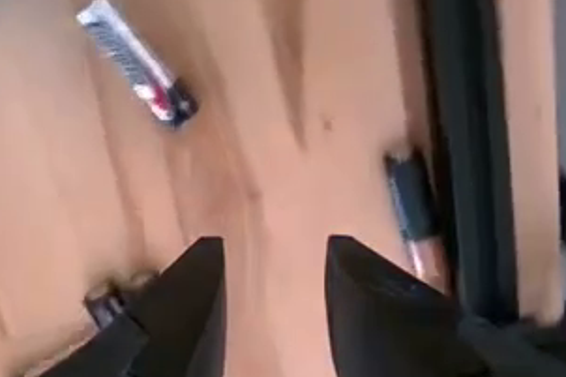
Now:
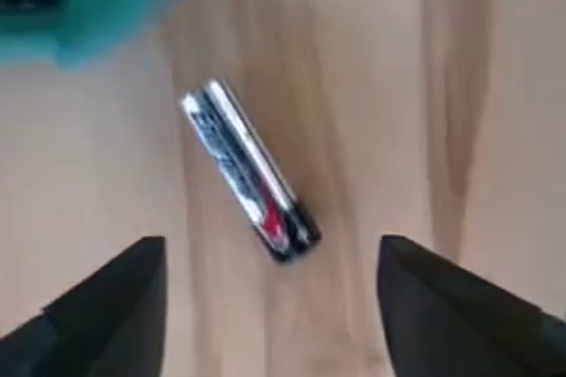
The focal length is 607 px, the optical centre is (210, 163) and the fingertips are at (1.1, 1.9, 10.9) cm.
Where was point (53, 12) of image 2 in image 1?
out of view
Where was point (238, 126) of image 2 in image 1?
[125, 30]
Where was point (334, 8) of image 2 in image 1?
out of view
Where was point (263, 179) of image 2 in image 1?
[149, 67]
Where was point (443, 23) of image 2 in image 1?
out of view
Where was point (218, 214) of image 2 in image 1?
[119, 99]
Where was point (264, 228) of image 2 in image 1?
[155, 104]
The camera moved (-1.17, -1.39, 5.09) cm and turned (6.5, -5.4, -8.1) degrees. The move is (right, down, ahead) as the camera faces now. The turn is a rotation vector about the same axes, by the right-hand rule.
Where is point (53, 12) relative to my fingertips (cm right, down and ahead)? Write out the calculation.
Match in image 1: out of view, so can't triangulate
Depth ≈ 15.1 cm
Right of the camera = (x - centre x) * depth / focal length = (53 - 210) * 15.1 / 607 = -3.9 cm
Down from the camera = (y - centre y) * depth / focal length = (12 - 163) * 15.1 / 607 = -3.8 cm
From the fingertips = (right, down, depth) - fingertips = (-3.9, -3.8, 15.1) - (1.1, 1.9, 10.9) = (-5.0, -5.7, 4.2) cm
Would the fingertips close on that exact spot? no
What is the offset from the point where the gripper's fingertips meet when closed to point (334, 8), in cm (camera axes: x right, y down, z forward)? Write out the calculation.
Match in image 1: out of view, so can't triangulate
Depth ≈ 15.1 cm
Right of the camera = (x - centre x) * depth / focal length = (334 - 210) * 15.1 / 607 = 3.1 cm
Down from the camera = (y - centre y) * depth / focal length = (8 - 163) * 15.1 / 607 = -3.9 cm
From the fingertips = (right, down, depth) - fingertips = (3.1, -3.9, 15.1) - (1.1, 1.9, 10.9) = (2.0, -5.8, 4.2) cm
Would the fingertips close on that exact spot? no
